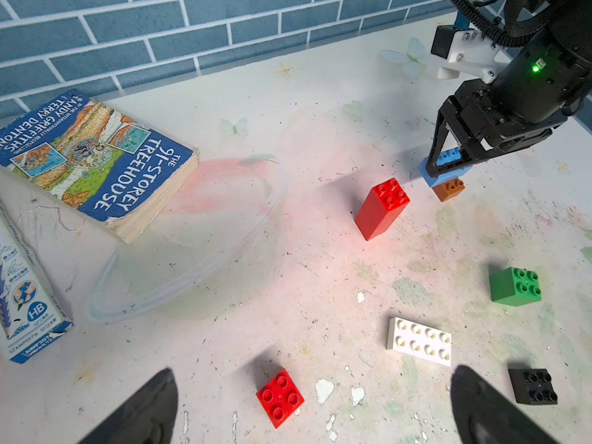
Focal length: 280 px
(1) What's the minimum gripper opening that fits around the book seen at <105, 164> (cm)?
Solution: My estimate is 13.0 centimetres.
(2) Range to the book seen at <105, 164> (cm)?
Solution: Maybe 32.9 centimetres.
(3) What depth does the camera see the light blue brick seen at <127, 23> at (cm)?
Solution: 37.7 centimetres.
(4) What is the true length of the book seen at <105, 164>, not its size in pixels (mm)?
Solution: 202 millimetres.
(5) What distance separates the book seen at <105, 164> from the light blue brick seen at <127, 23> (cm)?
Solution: 19.3 centimetres or so.
